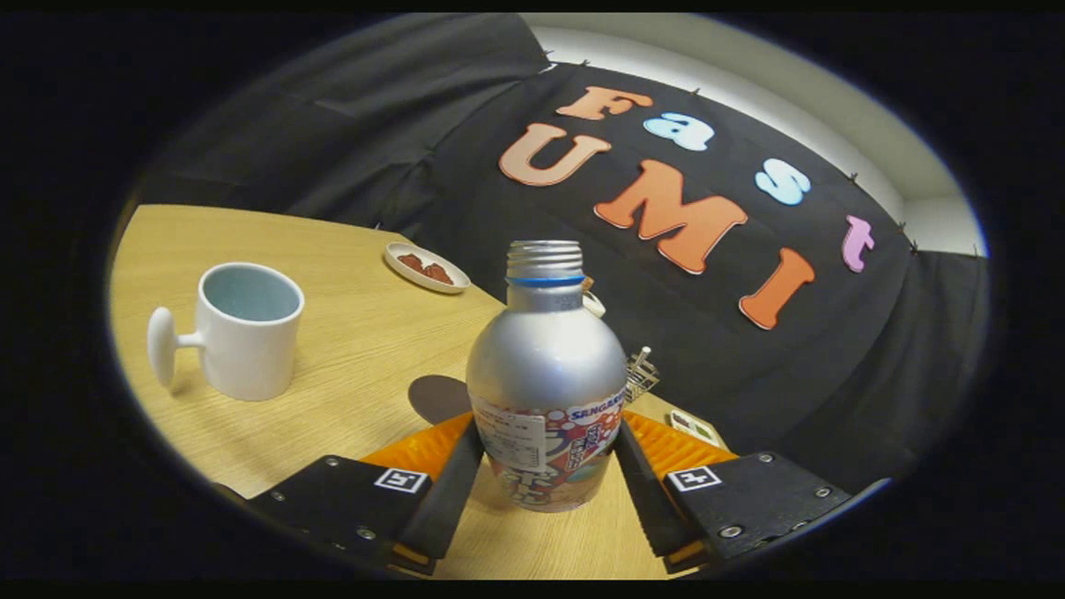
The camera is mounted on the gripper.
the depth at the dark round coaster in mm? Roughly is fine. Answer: 305 mm.
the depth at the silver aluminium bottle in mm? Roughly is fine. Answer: 95 mm.
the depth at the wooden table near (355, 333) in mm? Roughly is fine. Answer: 307 mm.
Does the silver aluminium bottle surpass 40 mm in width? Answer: Yep.
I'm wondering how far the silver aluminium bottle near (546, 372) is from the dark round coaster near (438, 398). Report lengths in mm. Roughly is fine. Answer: 254 mm.
